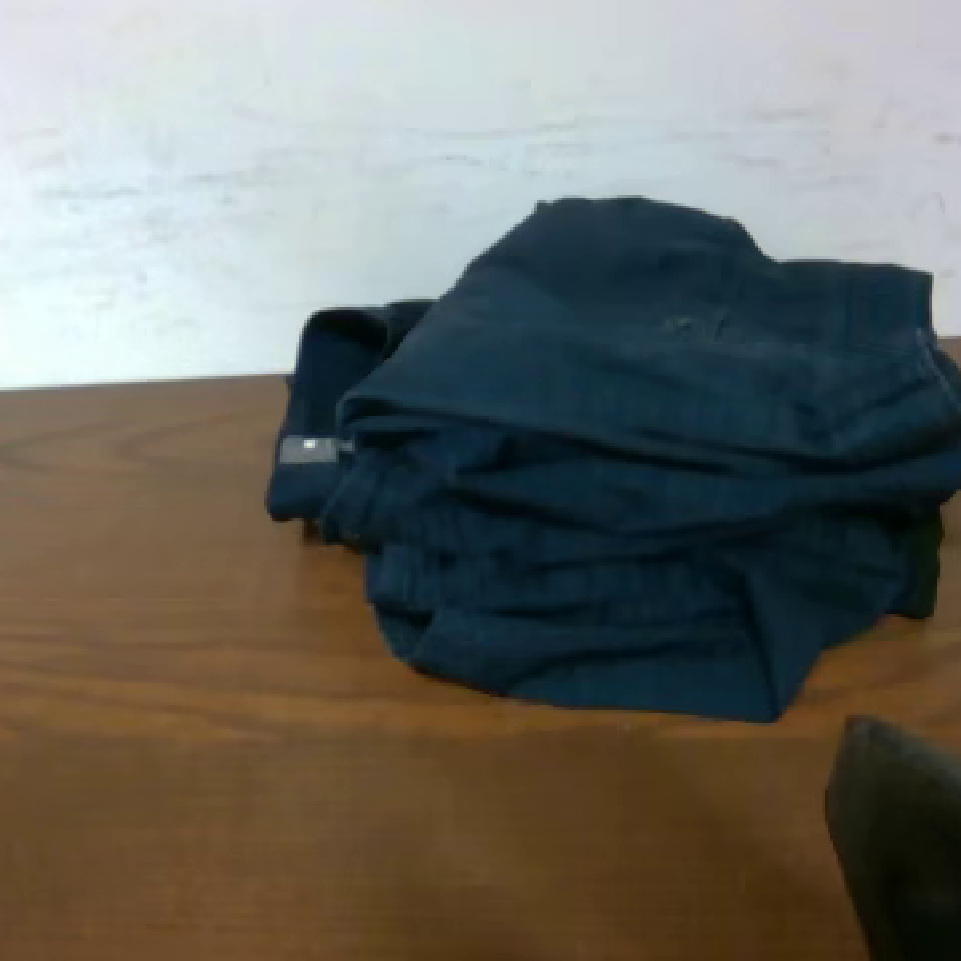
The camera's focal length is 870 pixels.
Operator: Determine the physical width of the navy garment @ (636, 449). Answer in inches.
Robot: I'd say 12.5 in.
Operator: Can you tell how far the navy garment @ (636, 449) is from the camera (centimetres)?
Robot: It's roughly 34.0 cm from the lens.
